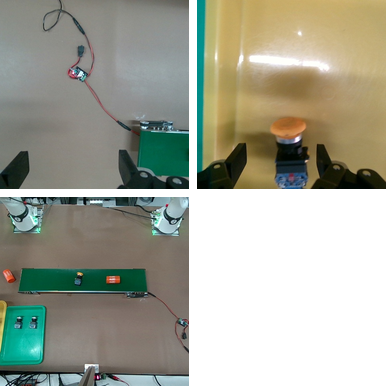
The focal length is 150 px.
Given 30 cm, is the point at <70, 107> nearer the camera than that? -> Nope
Given 34 cm, is the small circuit board located at <80, 74> nearer the camera than that? -> Nope
Given 5.8 cm, is the point at <148, 174> nearer the camera than that? -> Nope
Given 90 cm, is the point at <169, 158> nearer the camera than that? -> Yep
Given 100 cm, is the point at <120, 27> nearer the camera than that? -> Yep
Given 100 cm, is the point at <131, 96> nearer the camera than that? -> Yep
how far the point at <186, 48> from the small circuit board located at <80, 74>
Use centimetres. -> 38.8 cm
